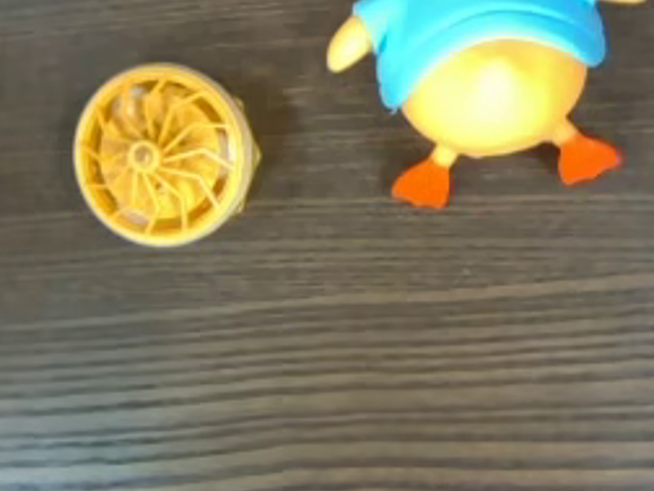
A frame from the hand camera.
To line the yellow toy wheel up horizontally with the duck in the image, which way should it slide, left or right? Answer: right
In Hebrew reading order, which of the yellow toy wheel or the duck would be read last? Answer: the yellow toy wheel
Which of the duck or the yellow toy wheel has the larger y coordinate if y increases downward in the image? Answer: the yellow toy wheel
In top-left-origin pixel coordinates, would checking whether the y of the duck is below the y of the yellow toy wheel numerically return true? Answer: yes
